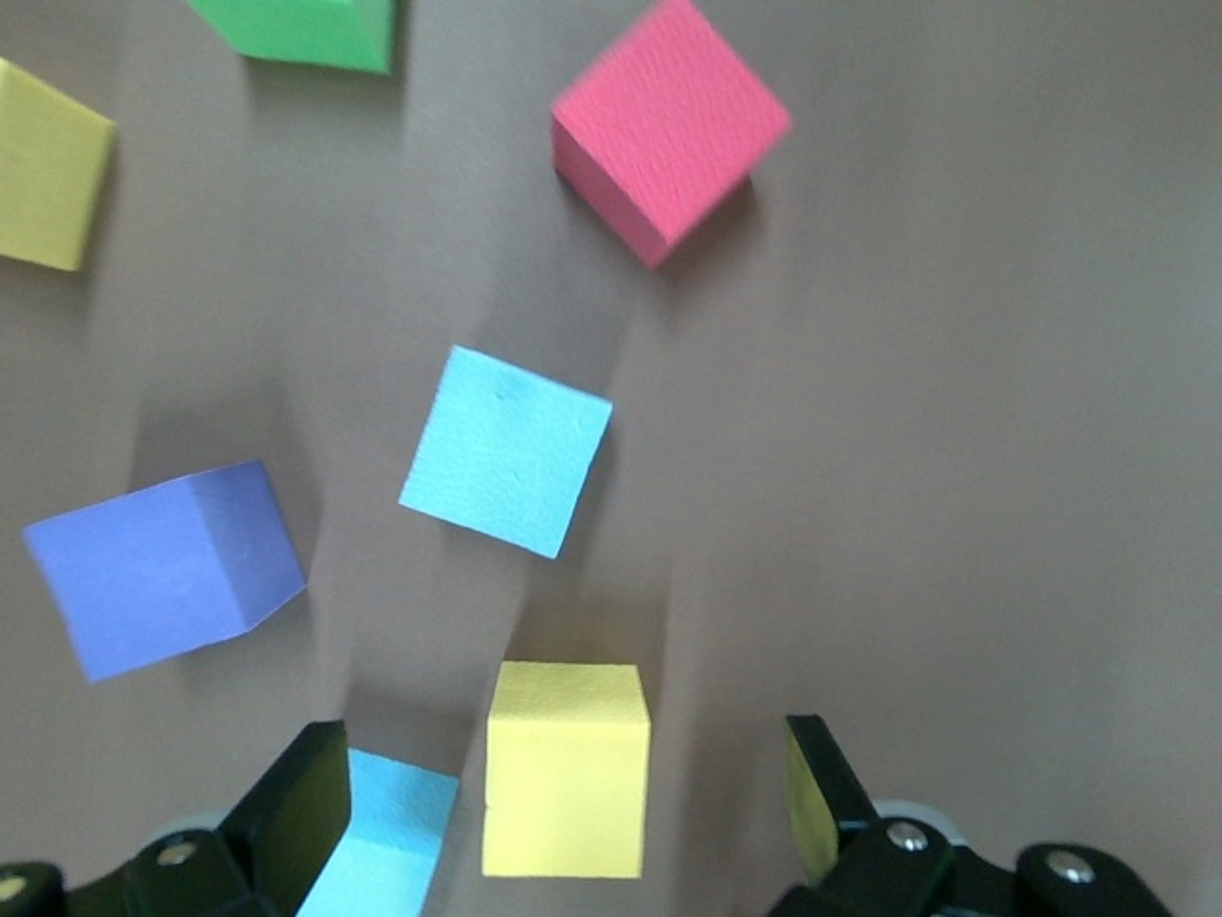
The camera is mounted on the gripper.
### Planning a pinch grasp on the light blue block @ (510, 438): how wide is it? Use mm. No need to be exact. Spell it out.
fifty-eight millimetres

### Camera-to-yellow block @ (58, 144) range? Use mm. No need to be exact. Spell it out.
two hundred seventy-three millimetres

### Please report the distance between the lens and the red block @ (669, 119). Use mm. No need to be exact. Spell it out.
two hundred forty-nine millimetres

